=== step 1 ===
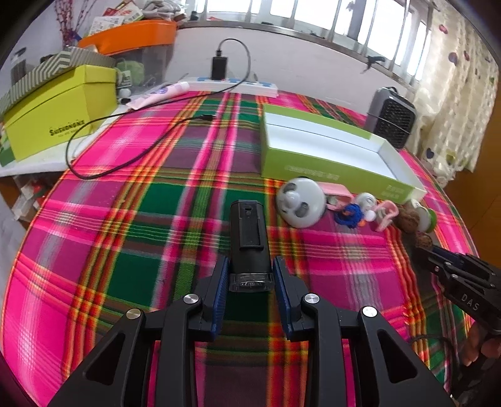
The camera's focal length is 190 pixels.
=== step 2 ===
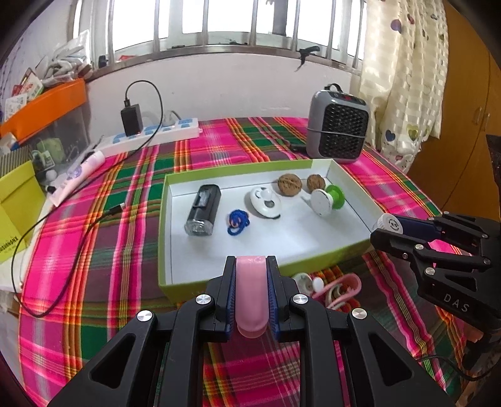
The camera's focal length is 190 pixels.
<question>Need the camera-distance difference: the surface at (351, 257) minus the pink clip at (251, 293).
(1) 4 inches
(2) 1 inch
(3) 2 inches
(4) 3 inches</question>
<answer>4</answer>
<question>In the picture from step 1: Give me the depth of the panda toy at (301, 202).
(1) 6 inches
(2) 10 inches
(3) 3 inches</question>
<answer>1</answer>
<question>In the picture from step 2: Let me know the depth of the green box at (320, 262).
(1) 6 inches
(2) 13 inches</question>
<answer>1</answer>
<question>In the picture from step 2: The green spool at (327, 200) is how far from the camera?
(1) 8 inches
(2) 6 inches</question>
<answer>1</answer>
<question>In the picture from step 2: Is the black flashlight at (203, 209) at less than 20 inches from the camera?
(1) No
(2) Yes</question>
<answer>2</answer>
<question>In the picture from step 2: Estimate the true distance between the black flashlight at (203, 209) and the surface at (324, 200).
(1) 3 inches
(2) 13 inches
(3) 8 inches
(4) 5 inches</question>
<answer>4</answer>
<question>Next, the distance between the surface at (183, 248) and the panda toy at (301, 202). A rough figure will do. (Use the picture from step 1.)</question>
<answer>4 inches.</answer>
